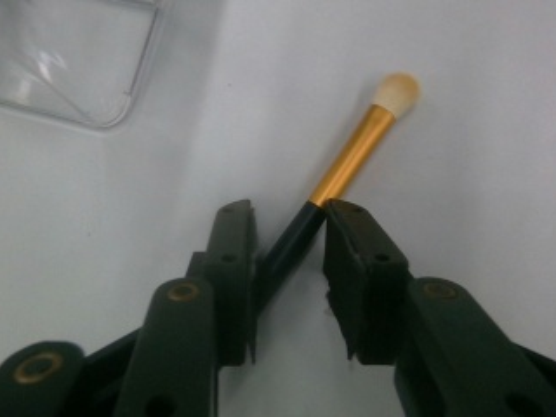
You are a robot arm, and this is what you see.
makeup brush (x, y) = 337,183
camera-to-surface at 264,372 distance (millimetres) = 107
